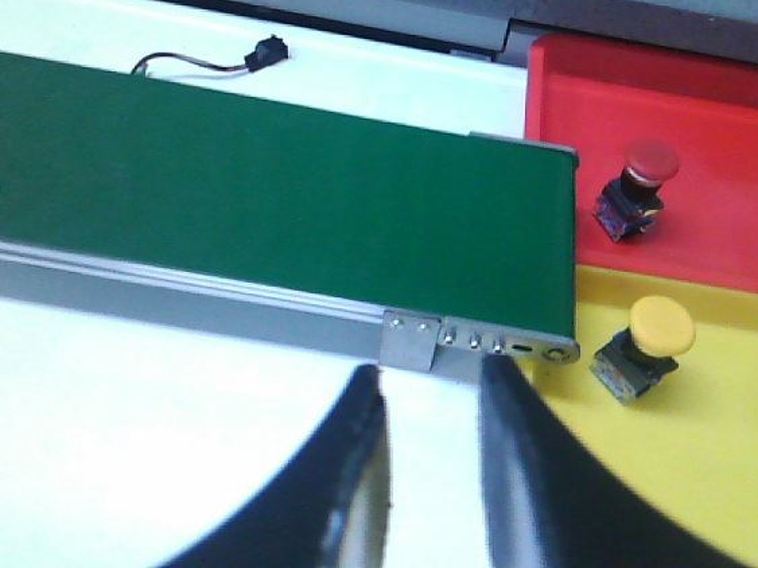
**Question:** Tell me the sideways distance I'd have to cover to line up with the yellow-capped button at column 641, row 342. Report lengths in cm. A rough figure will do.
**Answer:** right: 12

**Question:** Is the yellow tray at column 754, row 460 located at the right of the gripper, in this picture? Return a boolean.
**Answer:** true

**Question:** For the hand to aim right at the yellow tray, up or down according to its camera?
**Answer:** down

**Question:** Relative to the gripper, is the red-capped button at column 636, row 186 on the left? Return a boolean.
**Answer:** false

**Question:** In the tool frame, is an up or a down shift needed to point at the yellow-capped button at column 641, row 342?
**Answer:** down

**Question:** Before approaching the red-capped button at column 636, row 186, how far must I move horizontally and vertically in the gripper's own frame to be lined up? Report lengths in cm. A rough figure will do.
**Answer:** right: 14; down: 6

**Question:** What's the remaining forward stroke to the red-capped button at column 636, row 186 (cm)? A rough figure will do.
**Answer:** 35

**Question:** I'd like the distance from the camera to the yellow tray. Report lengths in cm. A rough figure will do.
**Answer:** 41

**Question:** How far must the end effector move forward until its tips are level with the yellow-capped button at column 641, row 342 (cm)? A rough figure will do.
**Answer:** 23

